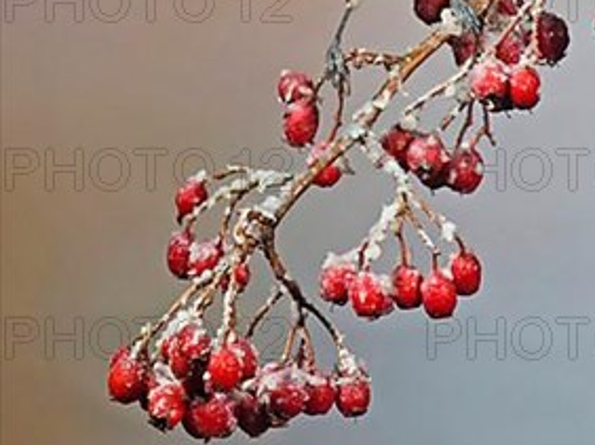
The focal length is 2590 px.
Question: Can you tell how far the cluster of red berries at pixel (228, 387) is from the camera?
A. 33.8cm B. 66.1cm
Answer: B

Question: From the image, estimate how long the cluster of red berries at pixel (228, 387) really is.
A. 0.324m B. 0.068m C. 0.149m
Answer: B

